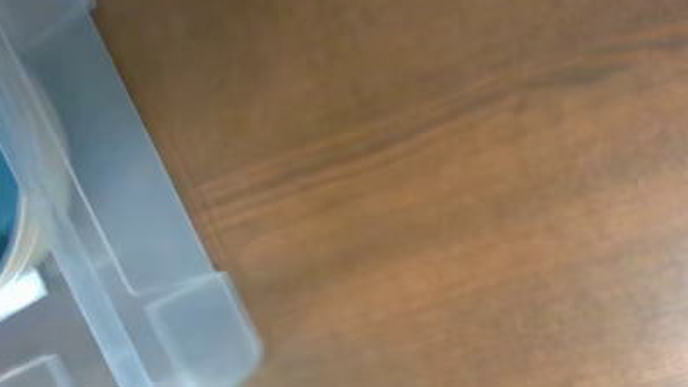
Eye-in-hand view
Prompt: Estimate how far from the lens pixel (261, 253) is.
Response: 39.4 cm.

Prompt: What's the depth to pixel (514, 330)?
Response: 34.3 cm.

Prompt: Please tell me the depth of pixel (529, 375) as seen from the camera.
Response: 34.2 cm.

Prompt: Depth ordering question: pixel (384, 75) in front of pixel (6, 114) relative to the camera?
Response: No.

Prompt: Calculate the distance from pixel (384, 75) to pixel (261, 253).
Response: 14.7 cm.

